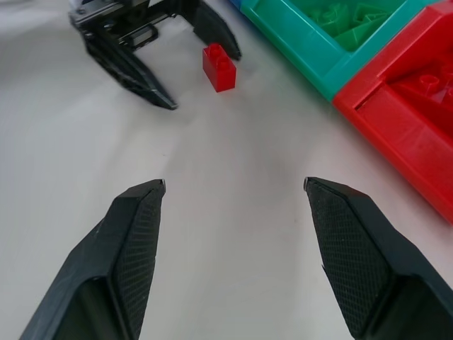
Let me know the length of the red block at <219, 67>.
Answer:
It comes to about 3.5 centimetres.
For a 5 centimetres opening, is the red block at <219, 67> narrow enough? Write 1 for yes and 0 for no.
Answer:
1
please estimate depth for the red block at <219, 67>
Answer:
Approximately 20.7 centimetres.
